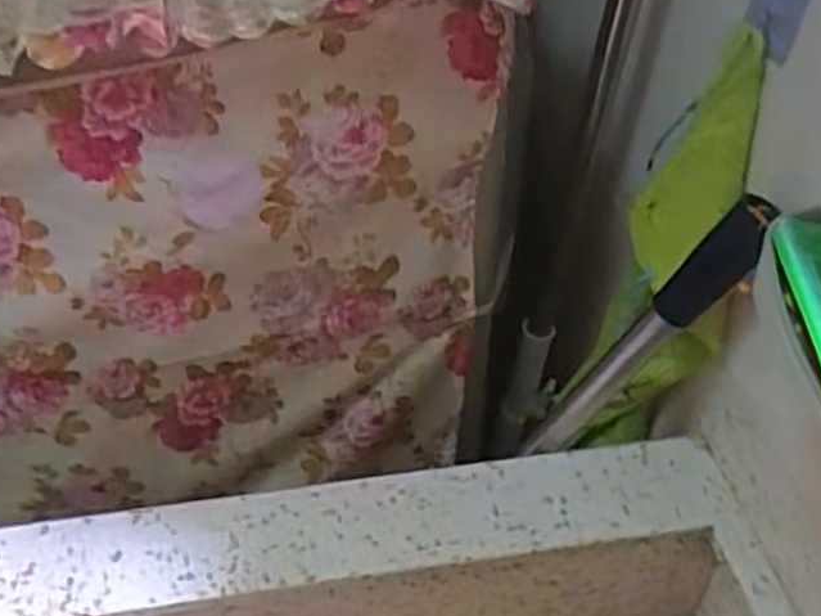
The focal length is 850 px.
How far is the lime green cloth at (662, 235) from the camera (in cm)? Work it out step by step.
Edge pixels: (759, 29), (608, 446)
Actual size ≈ 33.8 cm
Size in pixels = sqrt((759 - 608)^2 + (446 - 29)^2) = 443 px
Distance from the camera = focal length * actual size / size in pixels = 850 * 33.8 / 443 = 64.9 cm
